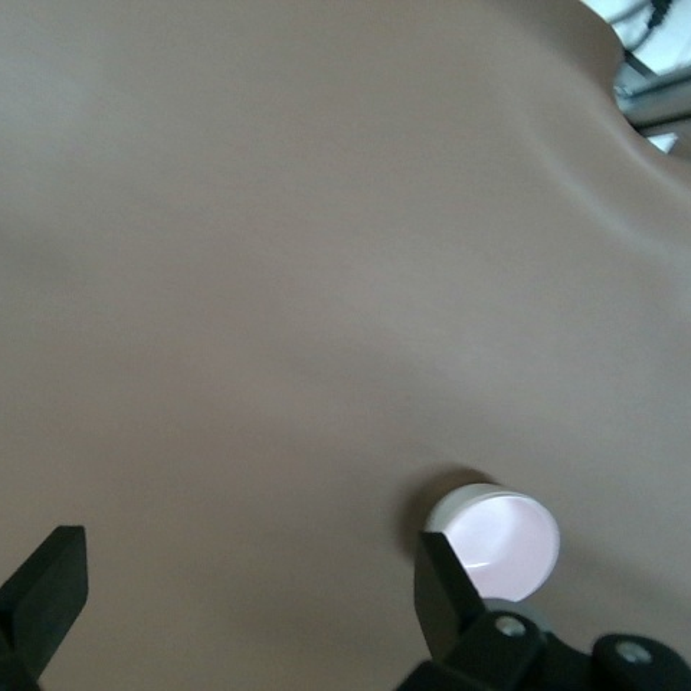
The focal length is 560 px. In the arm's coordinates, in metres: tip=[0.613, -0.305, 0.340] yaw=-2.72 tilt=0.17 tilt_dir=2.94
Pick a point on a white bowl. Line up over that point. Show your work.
White bowl: pixel (455, 508)
Going straight down, the gripper lands at: (223, 352)
Gap right in the image ≈ 0.211 m
Gap up in the image ≈ -0.153 m
Image right, in the arm's axes = (cos(yaw), sin(yaw)) = (cos(-2.72), sin(-2.72)) = (-0.912, -0.409)
Image up, in the arm's axes = (-sin(yaw), cos(yaw)) = (0.409, -0.912)
Move = gap right * image right + gap up * image up = 0.211 * (-0.912, -0.409) + (-0.153) * (0.409, -0.912) = (-0.255, 0.053) m
New position = tip + move = (0.613, -0.305) + (-0.255, 0.053) = (0.358, -0.252) m
Length of the move = sqrt((-0.255)^2 + 0.053^2) = 0.260 m
Lined up already (within 0.02 m)? 0.260 >= 0.02, so no
